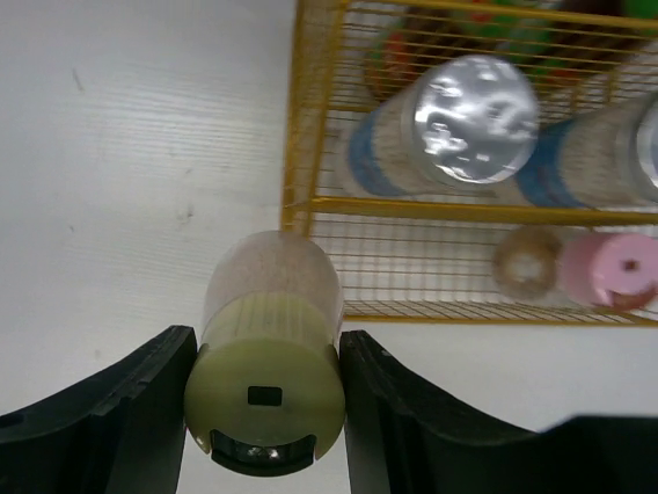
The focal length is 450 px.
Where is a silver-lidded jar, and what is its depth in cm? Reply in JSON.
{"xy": [458, 132], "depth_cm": 19.5}
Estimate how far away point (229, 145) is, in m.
0.365
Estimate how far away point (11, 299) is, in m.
0.368
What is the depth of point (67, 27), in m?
0.342
